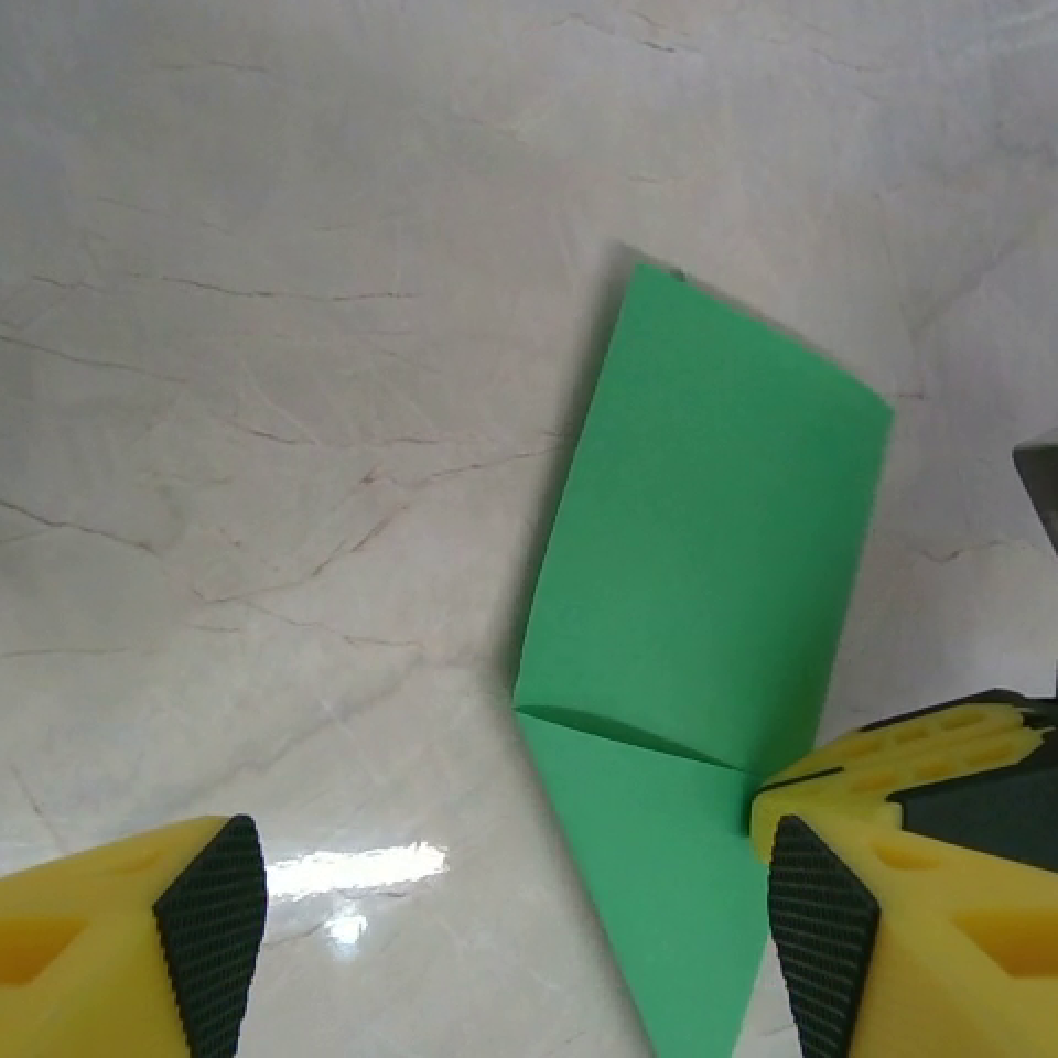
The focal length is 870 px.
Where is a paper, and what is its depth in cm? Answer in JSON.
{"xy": [713, 516], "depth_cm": 20.0}
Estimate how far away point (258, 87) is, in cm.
13.7
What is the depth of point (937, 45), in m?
0.232
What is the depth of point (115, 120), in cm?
12.6
